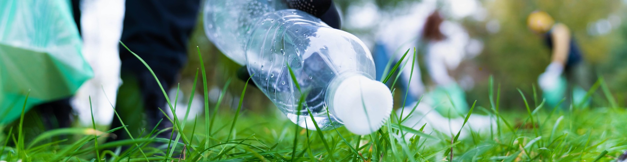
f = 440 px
* **depth reading for the blade of grass at [186, 114] (millimeters):** 246
* **the plastic bottle cap at [362, 104] width estimate (millimeters):** 30
